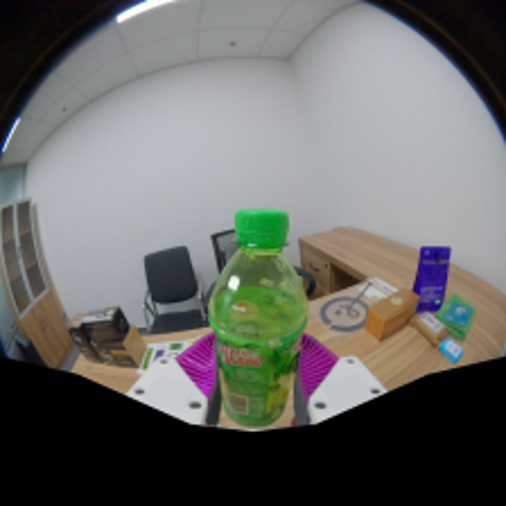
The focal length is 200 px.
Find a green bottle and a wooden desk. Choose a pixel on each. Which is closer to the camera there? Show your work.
Green bottle: at (256, 317), depth ≈ 8.4 cm
Wooden desk: at (380, 254), depth ≈ 83.3 cm
Compare the depths: 8.4 < 83.3
Closer to the camera: green bottle
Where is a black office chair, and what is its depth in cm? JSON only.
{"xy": [172, 285], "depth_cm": 133.0}
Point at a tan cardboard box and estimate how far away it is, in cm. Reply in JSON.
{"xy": [389, 315], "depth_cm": 34.9}
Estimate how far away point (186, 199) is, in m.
1.499
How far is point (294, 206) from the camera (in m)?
1.689
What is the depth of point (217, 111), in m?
1.340
